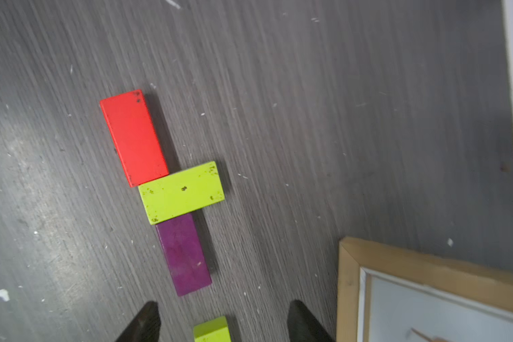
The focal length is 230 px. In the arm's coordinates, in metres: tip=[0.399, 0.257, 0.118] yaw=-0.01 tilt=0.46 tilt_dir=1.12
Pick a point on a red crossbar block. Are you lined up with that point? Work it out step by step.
Red crossbar block: at (125, 111)
Going straight down, the gripper lands at: (204, 239)
Offset right in the picture ≈ -0.058 m
Offset up in the picture ≈ 0.093 m
Picture right, in the arm's axes = (cos(yaw), sin(yaw)) = (cos(-0.01), sin(-0.01)) = (1.000, -0.010)
Picture up, in the arm's axes = (-sin(yaw), cos(yaw)) = (0.010, 1.000)
Move = offset right × picture right + offset up × picture up = -0.058 × (1.000, -0.010) + 0.093 × (0.010, 1.000) = (-0.057, 0.094) m
Goal = tip + move = (0.399, 0.257) + (-0.057, 0.094) = (0.342, 0.351) m
Distance to move = √((-0.057)² + 0.094²) = 0.110 m
Lined up (within 0.02 m)? 0.110 ≥ 0.02, so no
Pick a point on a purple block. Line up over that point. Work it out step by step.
Purple block: at (177, 231)
Going straight down, the gripper lands at: (204, 239)
Offset right in the picture ≈ -0.022 m
Offset up in the picture ≈ 0.011 m
Picture right, in the arm's axes = (cos(yaw), sin(yaw)) = (cos(-0.01), sin(-0.01)) = (1.000, -0.010)
Picture up, in the arm's axes = (-sin(yaw), cos(yaw)) = (0.010, 1.000)
Move = offset right × picture right + offset up × picture up = -0.022 × (1.000, -0.010) + 0.011 × (0.010, 1.000) = (-0.022, 0.011) m
Goal = tip + move = (0.399, 0.257) + (-0.022, 0.011) = (0.377, 0.268) m
Distance to move = √((-0.022)² + 0.011²) = 0.025 m
Lined up before moving (within 0.02 m)? 0.025 ≥ 0.02, so no
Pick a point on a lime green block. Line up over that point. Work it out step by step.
Lime green block: at (186, 190)
Going straight down, the gripper lands at: (204, 239)
Offset right in the picture ≈ -0.015 m
Offset up in the picture ≈ 0.040 m
Picture right, in the arm's axes = (cos(yaw), sin(yaw)) = (cos(-0.01), sin(-0.01)) = (1.000, -0.010)
Picture up, in the arm's axes = (-sin(yaw), cos(yaw)) = (0.010, 1.000)
Move = offset right × picture right + offset up × picture up = -0.015 × (1.000, -0.010) + 0.040 × (0.010, 1.000) = (-0.015, 0.040) m
Goal = tip + move = (0.399, 0.257) + (-0.015, 0.040) = (0.384, 0.297) m
Distance to move = √((-0.015)² + 0.040²) = 0.043 m
Lined up before moving (within 0.02 m)? 0.043 ≥ 0.02, so no
